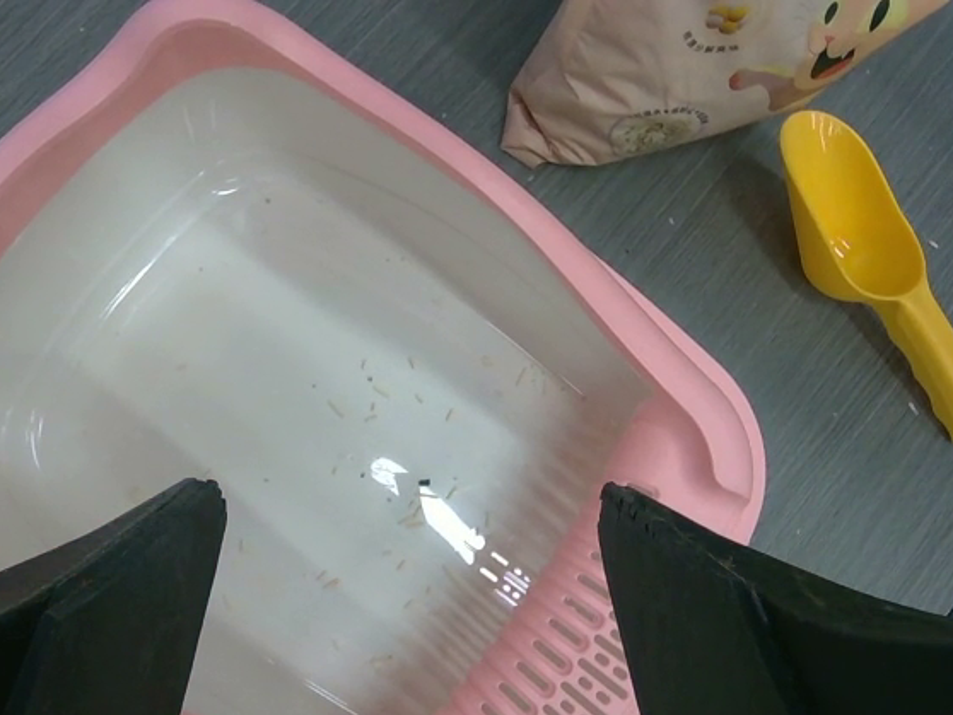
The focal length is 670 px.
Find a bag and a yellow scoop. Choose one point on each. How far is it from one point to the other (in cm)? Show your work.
Bag: pixel (624, 77), depth ≈ 32.6 cm
Yellow scoop: pixel (859, 248), depth ≈ 40.1 cm
Difference in the image plane ≈ 17.8 cm
Depth difference = 40.1 − 32.6 = 7.5 cm
Distance = √(difference in the image plane² + depth difference²) = √(17.8² + 7.5²) = 19.3 cm
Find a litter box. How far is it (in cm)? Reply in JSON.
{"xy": [229, 268], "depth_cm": 38.0}
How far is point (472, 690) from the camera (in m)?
0.301
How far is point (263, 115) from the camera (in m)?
0.333
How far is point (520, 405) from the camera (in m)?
0.390
